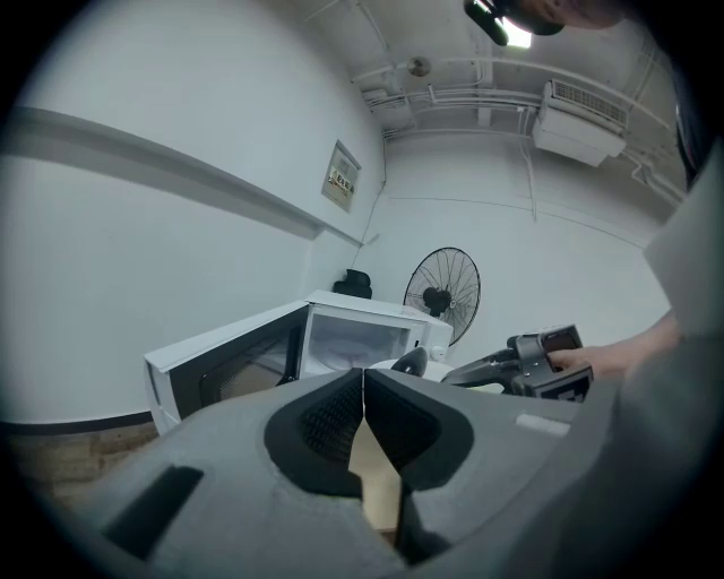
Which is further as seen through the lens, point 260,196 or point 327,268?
point 327,268

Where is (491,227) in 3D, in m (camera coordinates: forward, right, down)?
(1.441, 1.318, -0.598)

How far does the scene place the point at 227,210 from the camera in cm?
79.8

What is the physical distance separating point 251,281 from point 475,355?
6.661ft

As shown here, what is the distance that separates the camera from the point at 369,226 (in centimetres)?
200.0

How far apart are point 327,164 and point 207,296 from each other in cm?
128.2

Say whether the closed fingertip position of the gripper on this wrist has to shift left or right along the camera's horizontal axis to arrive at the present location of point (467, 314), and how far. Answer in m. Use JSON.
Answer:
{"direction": "right", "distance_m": 0.768}

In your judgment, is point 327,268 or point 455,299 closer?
point 455,299

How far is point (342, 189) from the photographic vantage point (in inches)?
57.65

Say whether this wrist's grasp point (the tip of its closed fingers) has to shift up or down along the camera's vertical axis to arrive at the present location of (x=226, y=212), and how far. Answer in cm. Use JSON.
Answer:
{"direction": "up", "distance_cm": 48.8}

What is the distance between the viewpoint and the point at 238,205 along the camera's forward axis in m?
0.84

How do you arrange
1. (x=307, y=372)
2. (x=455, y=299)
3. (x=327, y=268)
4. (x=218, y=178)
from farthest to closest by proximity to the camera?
(x=327, y=268) → (x=455, y=299) → (x=218, y=178) → (x=307, y=372)

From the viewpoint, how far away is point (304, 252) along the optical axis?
141.5 cm

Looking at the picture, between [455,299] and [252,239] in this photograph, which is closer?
[252,239]

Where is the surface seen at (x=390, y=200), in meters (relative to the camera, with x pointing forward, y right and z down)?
(1.944, 0.357, -1.053)

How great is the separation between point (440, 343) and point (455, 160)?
7.246 ft

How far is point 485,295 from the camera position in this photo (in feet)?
4.72

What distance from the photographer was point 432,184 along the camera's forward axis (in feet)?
5.69

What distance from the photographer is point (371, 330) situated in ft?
2.45

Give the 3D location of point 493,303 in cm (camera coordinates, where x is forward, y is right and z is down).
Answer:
(139.7, 126.7, 16.4)

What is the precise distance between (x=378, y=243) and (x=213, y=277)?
163.4cm

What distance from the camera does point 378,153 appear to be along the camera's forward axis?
1.80 meters

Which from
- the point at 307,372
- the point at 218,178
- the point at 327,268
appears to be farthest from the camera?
the point at 327,268

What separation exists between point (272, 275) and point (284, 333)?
1040 mm

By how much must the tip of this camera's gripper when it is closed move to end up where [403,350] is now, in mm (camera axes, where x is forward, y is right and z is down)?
(391, 121, 143)

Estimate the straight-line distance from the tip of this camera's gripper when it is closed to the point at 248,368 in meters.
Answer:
0.21

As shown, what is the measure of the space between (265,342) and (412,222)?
192.1cm
